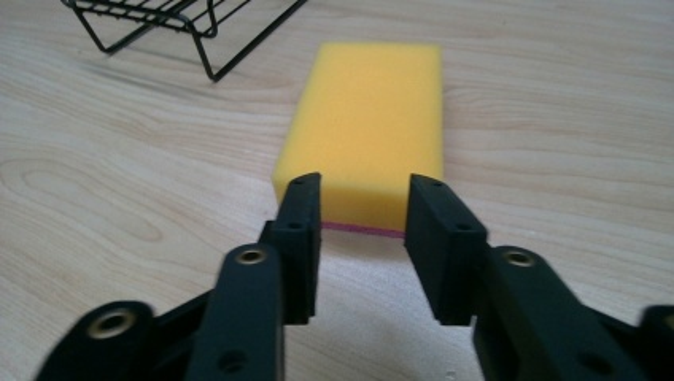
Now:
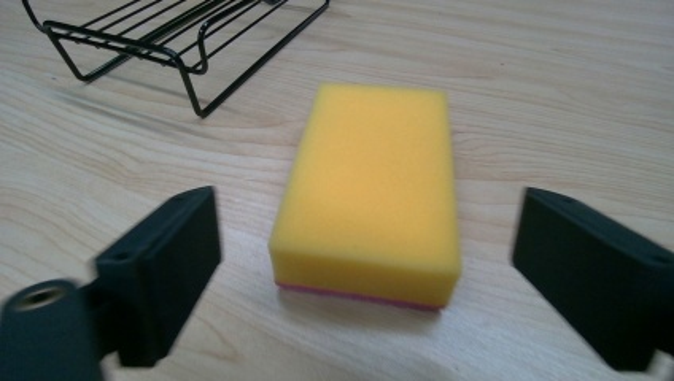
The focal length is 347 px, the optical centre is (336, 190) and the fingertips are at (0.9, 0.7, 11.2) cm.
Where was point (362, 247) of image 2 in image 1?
[353, 177]
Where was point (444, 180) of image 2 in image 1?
[432, 121]
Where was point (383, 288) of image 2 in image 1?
[375, 217]
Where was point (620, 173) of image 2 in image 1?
[613, 120]
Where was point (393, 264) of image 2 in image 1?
[381, 191]
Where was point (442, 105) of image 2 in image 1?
[436, 56]
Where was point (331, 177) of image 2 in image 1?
[328, 120]
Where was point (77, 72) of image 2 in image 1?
[100, 45]
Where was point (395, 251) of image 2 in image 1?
[383, 180]
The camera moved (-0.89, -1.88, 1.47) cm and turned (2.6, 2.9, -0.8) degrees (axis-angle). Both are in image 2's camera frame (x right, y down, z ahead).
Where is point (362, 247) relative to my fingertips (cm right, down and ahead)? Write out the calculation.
In image 1: (353, 177)
Lens distortion: small
With the camera's turn undone = (353, 177) rotated by (-2.6, -2.9, 0.8) degrees = (335, 193)
Shift in y = 193 − 247 = -54 px
Pixels from centre = 193 − 190 = 3 px
Depth = (focal length × move down − pixels from centre × move ahead) ÷ shift = (347 × (-1.88) − 3 × 1.47) ÷ (-54) = (-652.36 − 4.41) ÷ (-54) = -656.77 ÷ (-54) = 12.2 cm
Right of the camera = (x − centre x) × depth ÷ focal length = (362 − 336) × 12.2 ÷ 347 = 0.9 cm
Down from the camera = (y − centre y) × depth ÷ focal length = (247 − 190) × 12.2 ÷ 347 = 2.0 cm
From the fingertips = (right, down, depth) − fingertips = (0.9, 2.0, 12.2) − (0.9, 0.7, 11.2) = (0.0, 1.3, 1.0) cm
Would closing now pinch that exact spot? maybe
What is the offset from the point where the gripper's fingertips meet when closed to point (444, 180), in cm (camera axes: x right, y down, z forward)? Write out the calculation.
In image 1: (432, 121)
Lens distortion: small
With the camera's turn undone = (432, 121) rotated by (-2.6, -2.9, 0.8) degrees = (413, 139)
Shift in y = 139 − 180 = -41 px
Pixels from centre = 139 − 190 = -51 px
Depth = (focal length × move down − pixels from centre × move ahead) ÷ shift = (347 × (-1.88) − (-51) × 1.47) ÷ (-41) = (-652.36 − (-74.97)) ÷ (-41) = -577.39 ÷ (-41) = 14.1 cm
Right of the camera = (x − centre x) × depth ÷ focal length = (444 − 336) × 14.1 ÷ 347 = 4.4 cm
Down from the camera = (y − centre y) × depth ÷ focal length = (180 − 190) × 14.1 ÷ 347 = -0.4 cm
From the fingertips = (right, down, depth) − fingertips = (4.4, -0.4, 14.1) − (0.9, 0.7, 11.2) = (3.5, -1.1, 2.9) cm
Would closing now pinch that exact spot? no
